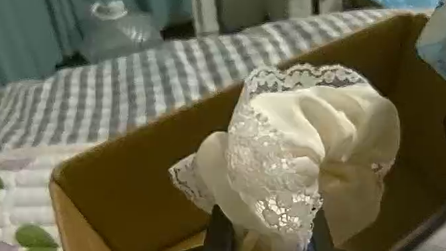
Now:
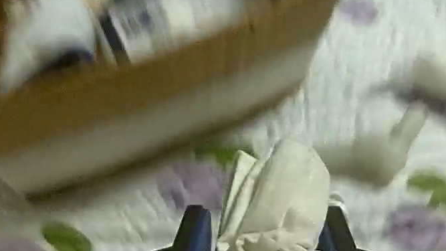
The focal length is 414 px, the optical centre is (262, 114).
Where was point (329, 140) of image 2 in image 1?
out of view
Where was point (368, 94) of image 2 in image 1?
out of view
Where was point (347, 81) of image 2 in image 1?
out of view
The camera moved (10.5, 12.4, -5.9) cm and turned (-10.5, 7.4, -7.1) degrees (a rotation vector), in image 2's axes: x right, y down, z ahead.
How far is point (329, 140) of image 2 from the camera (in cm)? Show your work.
In image 1: out of view, so can't triangulate
Depth ≈ 27.4 cm
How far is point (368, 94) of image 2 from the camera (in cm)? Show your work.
In image 1: out of view, so can't triangulate
Depth ≈ 30.5 cm
